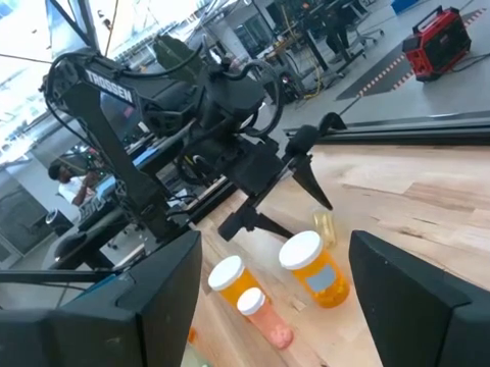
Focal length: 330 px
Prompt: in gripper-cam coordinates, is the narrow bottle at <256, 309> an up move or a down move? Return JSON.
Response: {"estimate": "down"}

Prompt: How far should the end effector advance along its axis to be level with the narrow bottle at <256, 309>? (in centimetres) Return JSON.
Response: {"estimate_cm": 14.4}

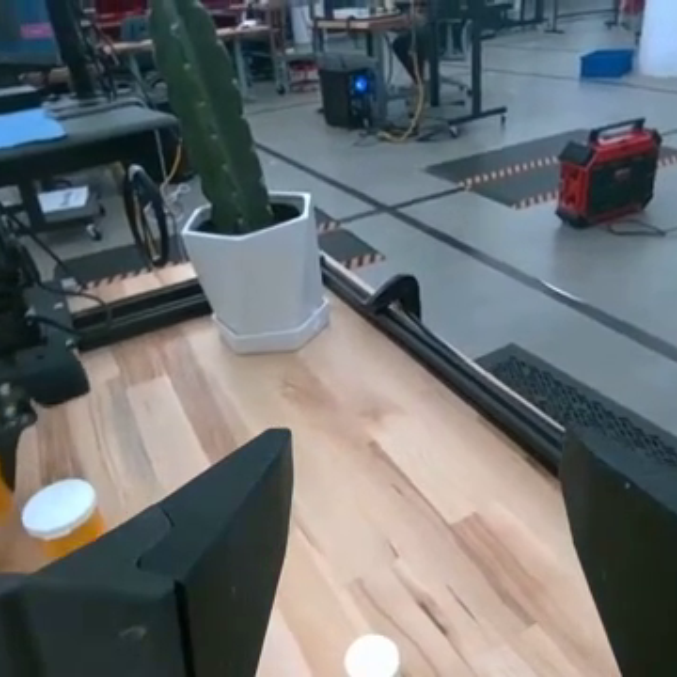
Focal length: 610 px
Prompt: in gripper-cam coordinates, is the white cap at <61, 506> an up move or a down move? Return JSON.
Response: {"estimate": "down"}

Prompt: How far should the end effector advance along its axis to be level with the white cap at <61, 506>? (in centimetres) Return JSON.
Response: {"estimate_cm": 23.4}

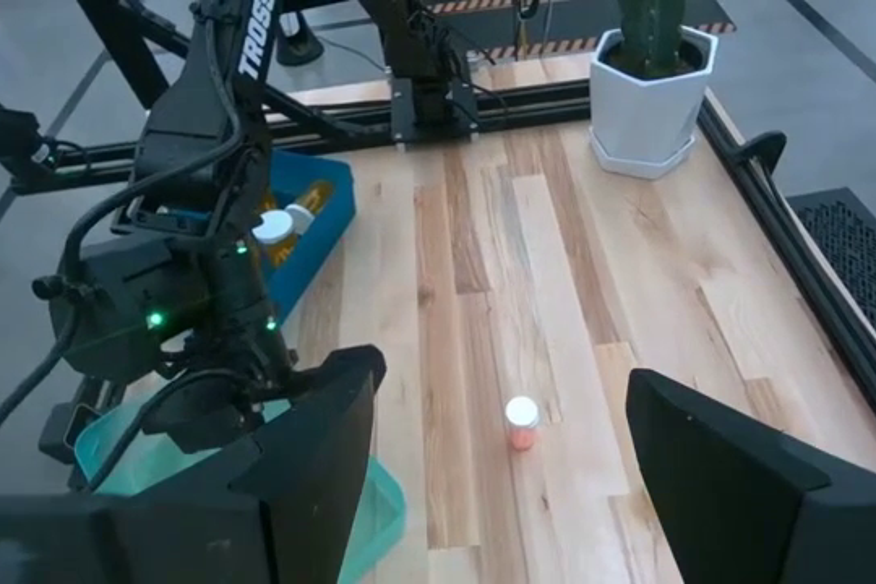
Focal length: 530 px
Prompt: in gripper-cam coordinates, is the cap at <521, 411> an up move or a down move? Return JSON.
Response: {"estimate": "down"}

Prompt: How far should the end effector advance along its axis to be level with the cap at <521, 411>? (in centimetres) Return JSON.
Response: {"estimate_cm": 28.1}

